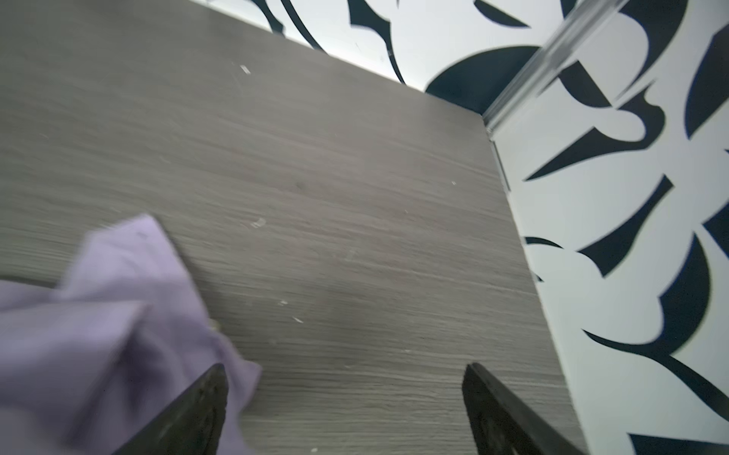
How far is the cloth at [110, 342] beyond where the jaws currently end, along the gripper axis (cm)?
~2.4 cm
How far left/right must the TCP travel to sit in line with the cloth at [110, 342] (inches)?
4.3 in left
